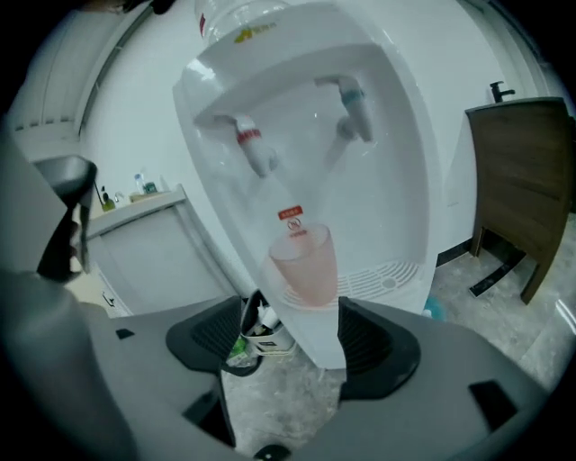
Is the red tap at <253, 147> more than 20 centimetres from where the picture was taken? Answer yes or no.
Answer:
No
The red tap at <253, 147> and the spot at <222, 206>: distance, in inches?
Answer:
Approximately 3.6 inches
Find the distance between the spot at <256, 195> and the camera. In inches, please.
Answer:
Approximately 7.2 inches
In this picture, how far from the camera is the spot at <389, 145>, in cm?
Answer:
Approximately 13.1 centimetres
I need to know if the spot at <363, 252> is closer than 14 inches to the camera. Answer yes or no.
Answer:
Yes
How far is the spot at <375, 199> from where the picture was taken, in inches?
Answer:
Approximately 6.4 inches
